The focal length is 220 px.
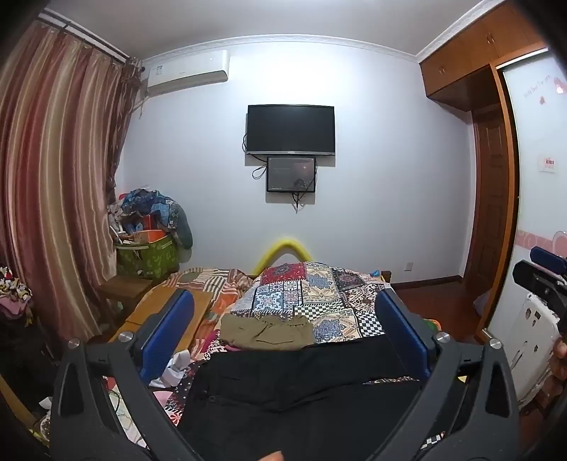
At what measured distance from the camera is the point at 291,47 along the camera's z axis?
5.020ft

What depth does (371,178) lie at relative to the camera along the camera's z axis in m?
1.778

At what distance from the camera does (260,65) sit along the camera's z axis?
1573 millimetres

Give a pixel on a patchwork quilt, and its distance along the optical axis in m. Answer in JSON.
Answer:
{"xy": [319, 294], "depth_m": 0.938}

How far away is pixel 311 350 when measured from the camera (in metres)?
0.540

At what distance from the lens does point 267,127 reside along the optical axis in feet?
5.371

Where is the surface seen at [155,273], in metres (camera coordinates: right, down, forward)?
(-1.013, 0.347, 1.480)

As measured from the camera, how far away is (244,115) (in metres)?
1.674

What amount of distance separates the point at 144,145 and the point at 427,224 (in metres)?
2.914

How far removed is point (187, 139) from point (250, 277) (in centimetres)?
133.9

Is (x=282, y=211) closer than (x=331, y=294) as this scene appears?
No

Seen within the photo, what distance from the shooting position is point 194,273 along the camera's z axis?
1300 mm

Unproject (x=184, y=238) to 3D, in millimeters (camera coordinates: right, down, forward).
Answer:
(-880, 79, 1787)

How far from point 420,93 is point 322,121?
121.2 centimetres

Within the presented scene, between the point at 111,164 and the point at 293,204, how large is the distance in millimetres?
1762

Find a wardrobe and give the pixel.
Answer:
(496,177)

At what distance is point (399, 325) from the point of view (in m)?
0.090

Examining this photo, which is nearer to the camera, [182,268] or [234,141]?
[234,141]

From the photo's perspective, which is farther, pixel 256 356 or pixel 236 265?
pixel 236 265
